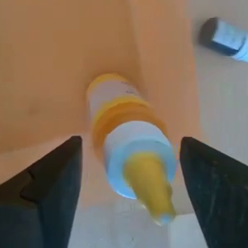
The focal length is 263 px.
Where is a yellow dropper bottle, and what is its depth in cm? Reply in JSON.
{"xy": [128, 140], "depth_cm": 9.4}
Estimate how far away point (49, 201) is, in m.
0.069
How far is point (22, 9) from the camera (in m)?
0.160
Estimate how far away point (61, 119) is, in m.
0.186
